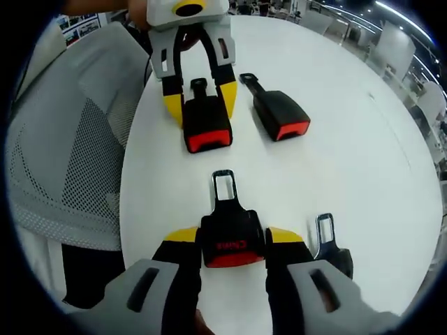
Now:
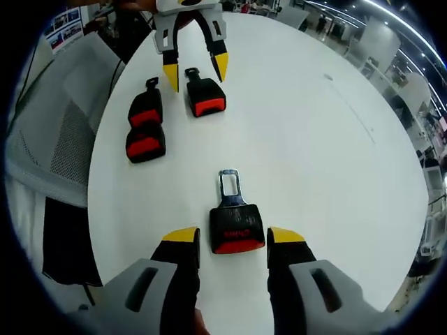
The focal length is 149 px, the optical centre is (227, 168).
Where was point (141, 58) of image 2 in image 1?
hidden
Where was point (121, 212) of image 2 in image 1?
hidden
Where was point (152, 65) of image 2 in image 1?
[196, 65]
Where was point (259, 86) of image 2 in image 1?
[326, 110]
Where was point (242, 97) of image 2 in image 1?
[317, 123]
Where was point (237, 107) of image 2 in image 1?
[316, 136]
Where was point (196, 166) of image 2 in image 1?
[292, 212]
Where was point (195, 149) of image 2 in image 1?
[288, 190]
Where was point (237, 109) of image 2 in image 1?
[317, 138]
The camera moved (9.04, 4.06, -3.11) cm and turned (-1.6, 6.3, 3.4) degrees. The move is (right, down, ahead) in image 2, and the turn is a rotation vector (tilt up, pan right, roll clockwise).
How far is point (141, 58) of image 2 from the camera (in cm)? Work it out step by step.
Match in image 1: hidden, so can't triangulate
Estimated depth: about 34.0 cm
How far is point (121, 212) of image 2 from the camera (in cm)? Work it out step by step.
Match in image 1: hidden, so can't triangulate
Estimated depth: about 14.0 cm
